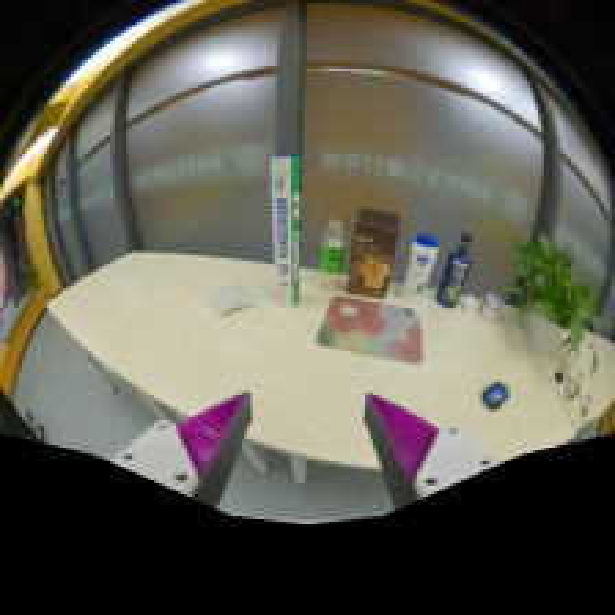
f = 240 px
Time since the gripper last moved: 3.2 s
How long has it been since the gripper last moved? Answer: 3.2 s
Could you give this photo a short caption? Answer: A robot gripper faces a pale table holding bottles, boxes, a floral mat and a plant.
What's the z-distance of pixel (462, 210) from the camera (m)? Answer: around 0.644 meters
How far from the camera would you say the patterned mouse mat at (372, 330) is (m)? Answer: around 0.580 meters
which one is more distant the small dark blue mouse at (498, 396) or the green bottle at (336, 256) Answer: the green bottle
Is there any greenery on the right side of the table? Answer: Yes, a leafy plant.
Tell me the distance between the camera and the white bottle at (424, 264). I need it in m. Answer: around 0.606 meters
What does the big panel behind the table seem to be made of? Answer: It seems to be made of frosted glass set in dark frames.
